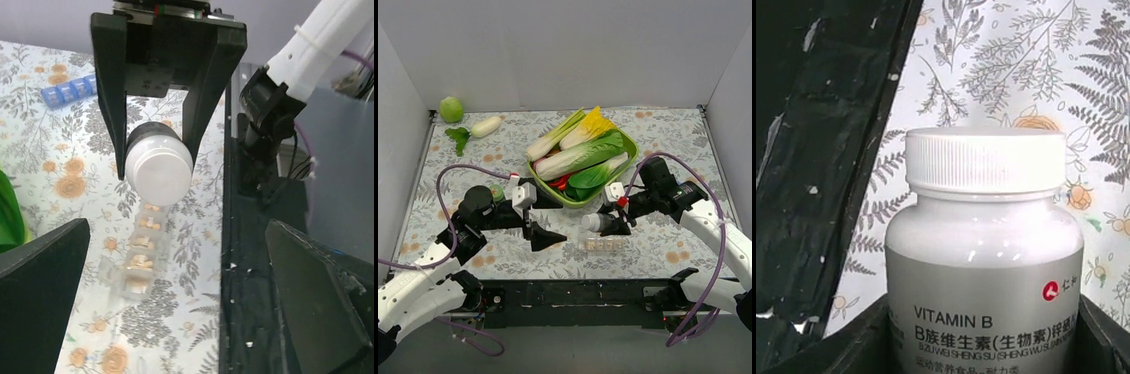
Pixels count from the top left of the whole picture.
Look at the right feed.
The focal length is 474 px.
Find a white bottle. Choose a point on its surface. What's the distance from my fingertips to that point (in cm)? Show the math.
Where the fingertips would meet: at (985, 305), depth ≈ 14.9 cm
White bottle: at (981, 311), depth ≈ 10.2 cm
Ahead = object depth - fingertip depth = 10.2 - 14.9 = -4.7 cm
Right of the fingertips ≈ 0.0 cm
Down from the fingertips ≈ -0.5 cm
Distance = sqrt(ahead^2 + right^2 + down^2) = sqrt((-4.7)^2 + 0.0^2 + (-0.5)^2) = 4.7 cm
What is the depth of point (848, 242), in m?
0.336
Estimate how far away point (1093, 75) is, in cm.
38.2
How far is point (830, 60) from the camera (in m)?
0.370
